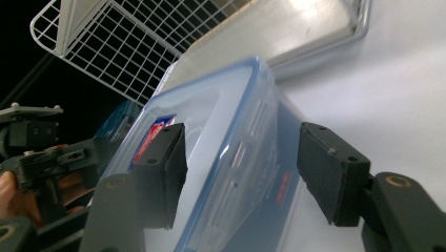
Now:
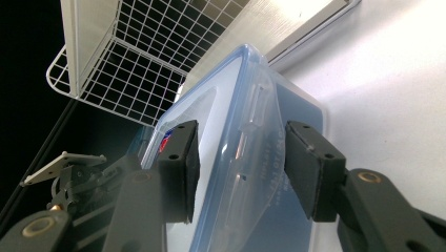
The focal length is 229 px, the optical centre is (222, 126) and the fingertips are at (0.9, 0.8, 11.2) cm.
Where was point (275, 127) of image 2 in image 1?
[270, 142]
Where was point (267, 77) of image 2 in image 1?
[272, 95]
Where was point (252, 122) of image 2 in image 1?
[253, 135]
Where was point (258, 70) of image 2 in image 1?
[265, 87]
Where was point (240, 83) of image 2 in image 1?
[247, 96]
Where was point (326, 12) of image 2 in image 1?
[332, 36]
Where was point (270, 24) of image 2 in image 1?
[277, 32]
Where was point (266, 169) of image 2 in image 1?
[256, 179]
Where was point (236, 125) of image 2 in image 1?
[237, 136]
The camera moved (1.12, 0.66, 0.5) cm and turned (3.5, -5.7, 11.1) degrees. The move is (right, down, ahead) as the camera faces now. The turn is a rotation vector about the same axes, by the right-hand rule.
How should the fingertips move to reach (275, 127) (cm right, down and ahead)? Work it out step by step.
Match in image 1: (270, 142)
Lens distortion: small
With the camera's turn undone = (270, 142) rotated by (-3.5, 5.7, -11.1) degrees = (298, 145)
Parallax in x = 298 - 275 = 23 px
Pixels from centre = 298 - 222 = 76 px
Depth = (focal length · move right - pixels from centre · move ahead) / parallax = (229 · 1.12 - 76 · 0.5) / 23 = (256.48 - 38) / 23 = 218.48 / 23 = 9.5 cm
Right of the camera = (x - centre x) · depth / focal length = (275 - 222) · 9.5 / 229 = 2.2 cm
Down from the camera = (y - centre y) · depth / focal length = (127 - 126) · 9.5 / 229 = 0.0 cm
Offset = (right, down, depth) - fingertips = (2.2, 0.0, 9.5) - (0.9, 0.8, 11.2) = (1.3, -0.8, -1.7) cm
Would closing now pinch that exact spot? maybe
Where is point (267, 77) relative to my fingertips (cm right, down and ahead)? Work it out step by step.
Match in image 1: (272, 95)
Lens distortion: small
With the camera's turn undone = (272, 95) rotated by (-3.5, 5.7, -11.1) degrees = (290, 97)
Parallax in x = 290 - 267 = 23 px
Pixels from centre = 290 - 222 = 68 px
Depth = (focal length · move right - pixels from centre · move ahead) / parallax = (229 · 1.12 - 68 · 0.5) / 23 = (256.48 - 34) / 23 = 222.48 / 23 = 9.7 cm
Right of the camera = (x - centre x) · depth / focal length = (267 - 222) · 9.7 / 229 = 1.9 cm
Down from the camera = (y - centre y) · depth / focal length = (77 - 126) · 9.7 / 229 = -2.1 cm
Offset = (right, down, depth) - fingertips = (1.9, -2.1, 9.7) - (0.9, 0.8, 11.2) = (1.0, -2.9, -1.5) cm
Would closing now pinch that exact spot? no
